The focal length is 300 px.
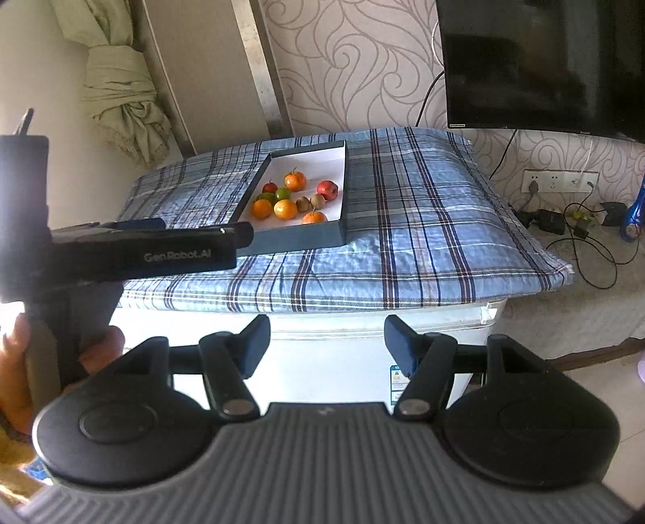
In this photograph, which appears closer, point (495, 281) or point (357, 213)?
point (495, 281)

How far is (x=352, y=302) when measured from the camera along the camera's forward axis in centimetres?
32.0

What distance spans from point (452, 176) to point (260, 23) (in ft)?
2.074

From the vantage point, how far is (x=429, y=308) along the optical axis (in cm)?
31.0

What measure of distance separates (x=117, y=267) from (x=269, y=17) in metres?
0.824

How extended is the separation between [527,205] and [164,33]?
131.4 cm

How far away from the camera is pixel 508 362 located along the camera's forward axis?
74 millimetres

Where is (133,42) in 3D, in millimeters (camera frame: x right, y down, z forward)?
(-609, -645, 621)

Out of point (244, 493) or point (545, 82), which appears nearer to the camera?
point (244, 493)

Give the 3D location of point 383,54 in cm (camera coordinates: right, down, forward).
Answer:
(15.2, -51.8, 67.2)

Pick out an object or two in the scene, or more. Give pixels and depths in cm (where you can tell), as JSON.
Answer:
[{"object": "wall socket", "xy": [558, 181], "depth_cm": 78.8}, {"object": "green fruit", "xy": [283, 194], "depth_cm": 50.4}, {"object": "white appliance", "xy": [343, 355]}, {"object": "blue plaid cloth", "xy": [403, 242], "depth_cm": 37.6}]

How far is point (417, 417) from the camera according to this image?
2.10 inches

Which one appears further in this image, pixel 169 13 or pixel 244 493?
pixel 169 13

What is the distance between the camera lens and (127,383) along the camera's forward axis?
55 mm

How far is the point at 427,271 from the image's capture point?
329 mm

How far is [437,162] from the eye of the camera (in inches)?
21.03

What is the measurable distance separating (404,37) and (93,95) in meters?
0.895

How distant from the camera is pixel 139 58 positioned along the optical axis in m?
0.637
